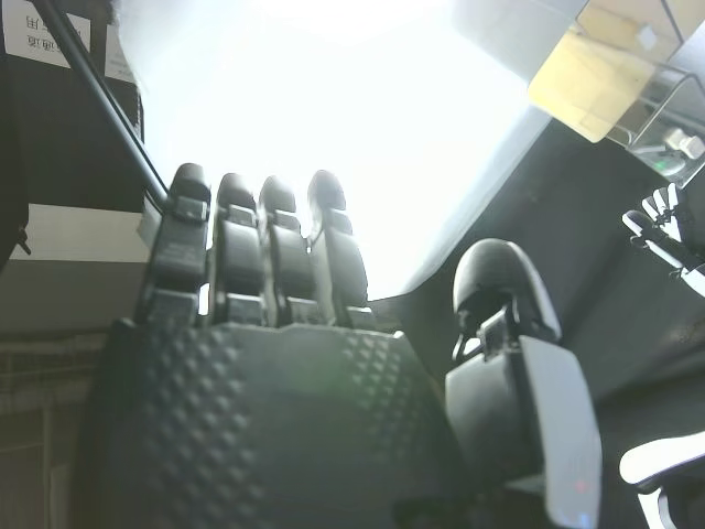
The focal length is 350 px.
i need the depth for the spot at pixel column 585, row 285
A. 387.8 cm
B. 181.3 cm
C. 84.8 cm
D. 39.6 cm
Answer: C
I want to know how far the spot at pixel column 700, row 484 is from the camera.
A. 47.5 cm
B. 79.1 cm
Answer: A
Find which of the spot at pixel column 592, row 276 and the spot at pixel column 652, row 486 lies farther from the camera.
A. the spot at pixel column 652, row 486
B. the spot at pixel column 592, row 276
Answer: B
Give the depth of the spot at pixel column 614, row 162 relative to the camera.
A. 149.6 cm
B. 82.5 cm
Answer: B
Checking: how far is the spot at pixel column 635, row 305 from my camera right now?
A. 50.9 cm
B. 125.5 cm
C. 79.9 cm
Answer: C
Work out how far the spot at pixel column 647, row 280 is from the camera's viewpoint.
A. 79.0 cm
B. 50.3 cm
Answer: A
